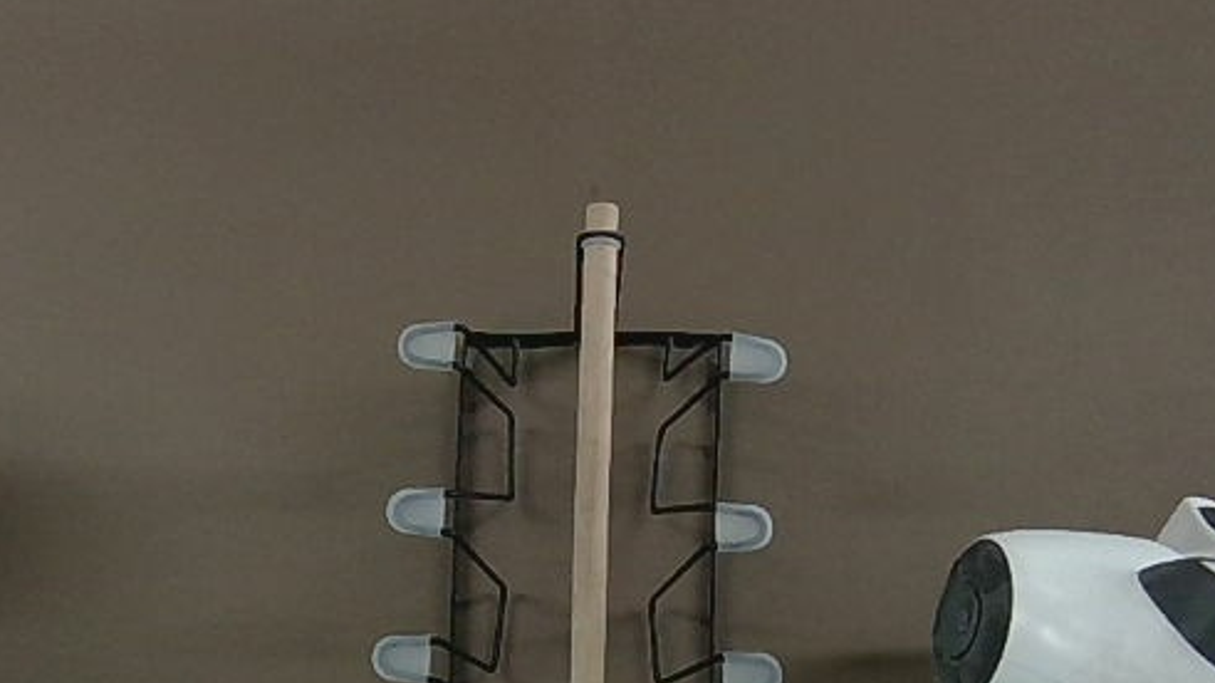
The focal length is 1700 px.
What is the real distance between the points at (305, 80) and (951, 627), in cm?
44.8
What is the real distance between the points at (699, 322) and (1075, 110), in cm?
22.7
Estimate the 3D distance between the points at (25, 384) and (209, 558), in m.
0.13
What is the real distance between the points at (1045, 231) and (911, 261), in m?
0.07
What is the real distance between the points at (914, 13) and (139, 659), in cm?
52.2
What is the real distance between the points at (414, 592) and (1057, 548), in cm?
32.6
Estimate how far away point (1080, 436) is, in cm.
86.7
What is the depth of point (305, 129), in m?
0.88
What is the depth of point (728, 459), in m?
0.87
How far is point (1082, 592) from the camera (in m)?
0.66
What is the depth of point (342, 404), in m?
0.87
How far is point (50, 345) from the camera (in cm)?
87.5
